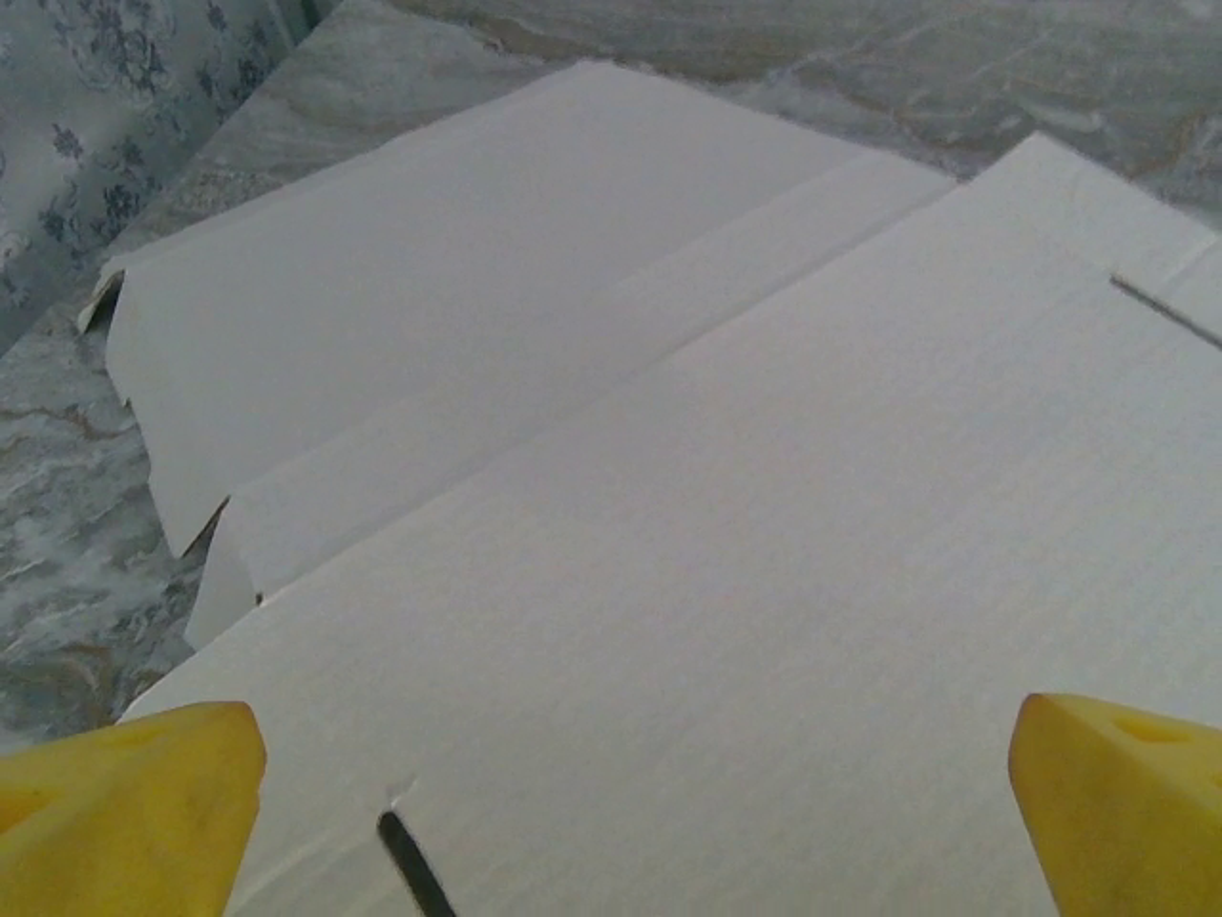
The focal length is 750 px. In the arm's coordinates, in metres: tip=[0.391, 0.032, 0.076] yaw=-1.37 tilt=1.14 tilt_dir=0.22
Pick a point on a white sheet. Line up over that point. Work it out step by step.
White sheet: at (669, 478)
Spot straight below the gripper: (640, 806)
Gap right in the picture: about 0.006 m
Gap up in the picture: about 0.061 m
Picture right, in the arm's axes = (cos(yaw), sin(yaw)) = (cos(-1.37), sin(-1.37)) = (0.199, -0.980)
Picture up, in the arm's axes = (-sin(yaw), cos(yaw)) = (0.980, 0.199)
Move = gap right * picture right + gap up * picture up = 0.006 * (0.199, -0.980) + 0.061 * (0.980, 0.199) = (0.061, 0.006) m
New position = tip + move = (0.391, 0.032) + (0.061, 0.006) = (0.452, 0.038) m
Length of the move = sqrt(0.061^2 + 0.006^2) = 0.061 m
Lined up to begin with (within 0.02 m)? 0.061 >= 0.02, so no
